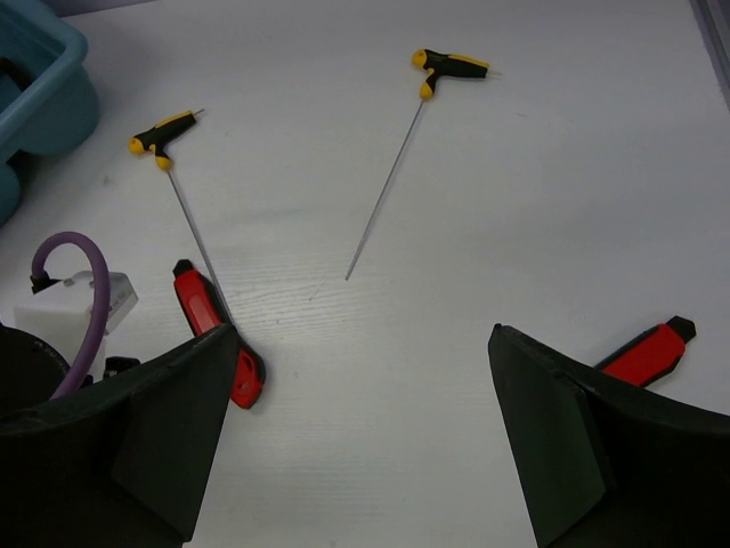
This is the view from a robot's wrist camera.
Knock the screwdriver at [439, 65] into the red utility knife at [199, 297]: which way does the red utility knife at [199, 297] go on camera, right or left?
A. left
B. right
A.
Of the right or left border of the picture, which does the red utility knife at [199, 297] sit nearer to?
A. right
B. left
B.
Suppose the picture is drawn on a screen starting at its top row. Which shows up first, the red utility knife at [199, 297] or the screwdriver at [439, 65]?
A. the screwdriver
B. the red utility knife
A.
